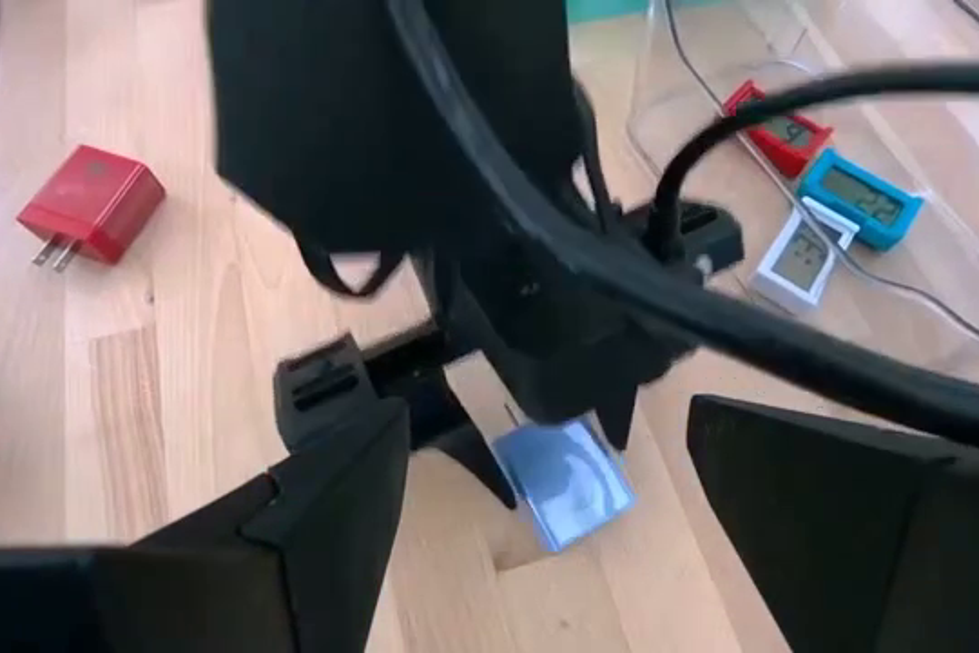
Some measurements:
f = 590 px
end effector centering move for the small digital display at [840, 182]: 19.0cm to the right / 1.1cm up.
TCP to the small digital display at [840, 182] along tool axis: 26.1cm.
